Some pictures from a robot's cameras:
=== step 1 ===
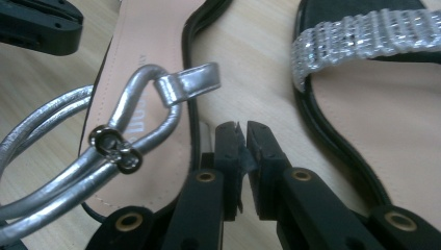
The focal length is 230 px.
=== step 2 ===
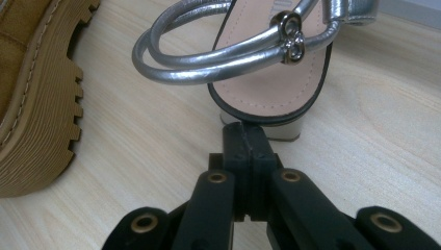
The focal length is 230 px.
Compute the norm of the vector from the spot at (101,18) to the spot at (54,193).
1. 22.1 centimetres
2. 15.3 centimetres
2
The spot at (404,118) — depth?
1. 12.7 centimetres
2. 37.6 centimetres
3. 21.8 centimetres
1
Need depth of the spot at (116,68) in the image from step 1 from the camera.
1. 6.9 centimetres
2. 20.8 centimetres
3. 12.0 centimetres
3
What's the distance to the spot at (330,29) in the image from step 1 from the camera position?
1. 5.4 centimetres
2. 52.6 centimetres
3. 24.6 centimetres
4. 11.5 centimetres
4
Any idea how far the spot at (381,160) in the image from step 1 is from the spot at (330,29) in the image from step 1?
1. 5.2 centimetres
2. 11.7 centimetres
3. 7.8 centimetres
3
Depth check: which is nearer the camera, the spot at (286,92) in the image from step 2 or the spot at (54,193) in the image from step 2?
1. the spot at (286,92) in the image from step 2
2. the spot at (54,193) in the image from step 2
1
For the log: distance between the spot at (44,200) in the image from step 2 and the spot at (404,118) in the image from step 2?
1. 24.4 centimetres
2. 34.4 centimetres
1
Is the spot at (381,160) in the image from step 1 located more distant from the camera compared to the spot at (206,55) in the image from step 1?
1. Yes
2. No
2
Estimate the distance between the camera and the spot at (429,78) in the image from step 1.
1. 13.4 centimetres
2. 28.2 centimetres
1
